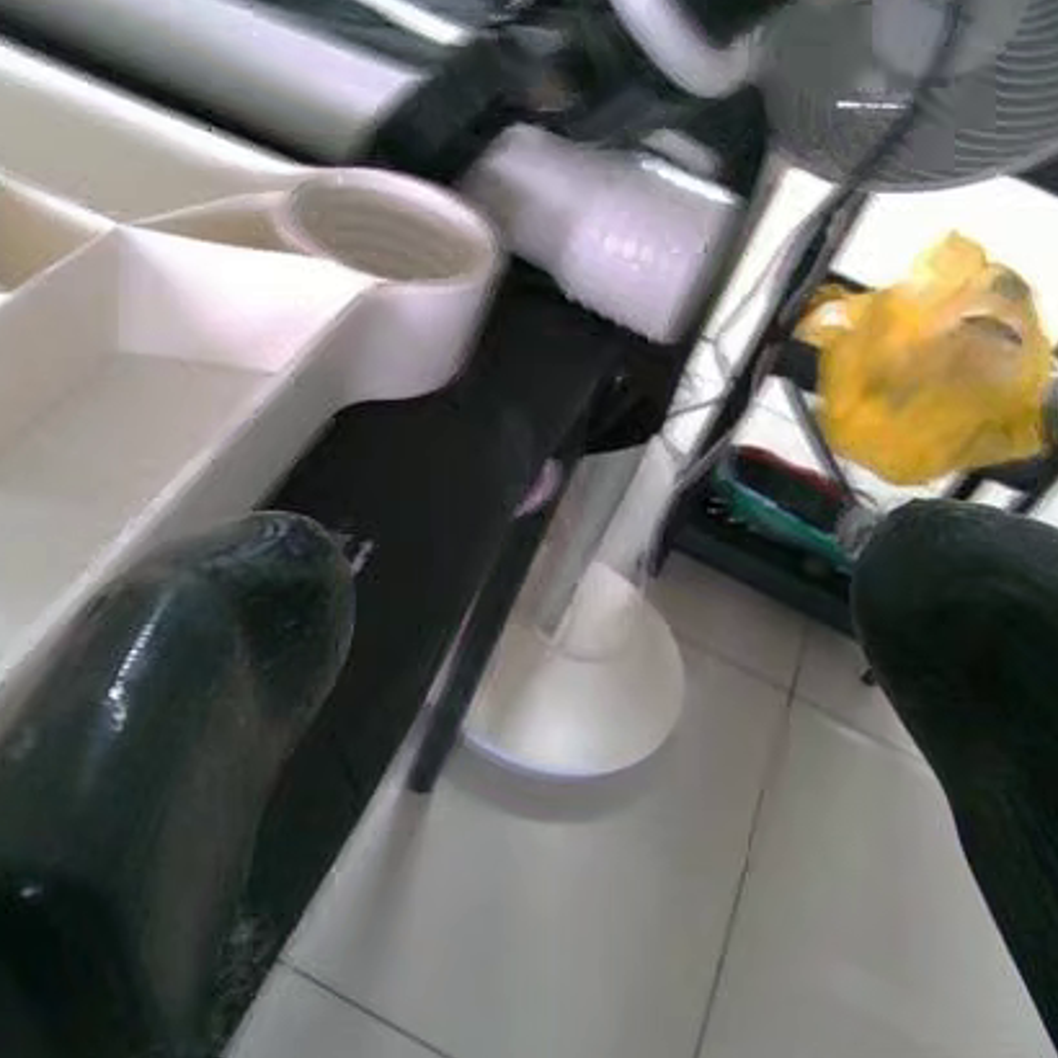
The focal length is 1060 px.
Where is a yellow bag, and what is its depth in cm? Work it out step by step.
Location: (940, 359)
Endpoints: (908, 275), (957, 468)
Size in the image = √((957 - 908)² + (468 - 275)²) = 199 px
Physical size ≈ 20.5 cm
Depth = focal length · physical size / size in the image = 1060 · 20.5 / 199 = 109.2 cm
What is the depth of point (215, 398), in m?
0.229
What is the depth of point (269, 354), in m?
0.237
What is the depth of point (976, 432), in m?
1.055
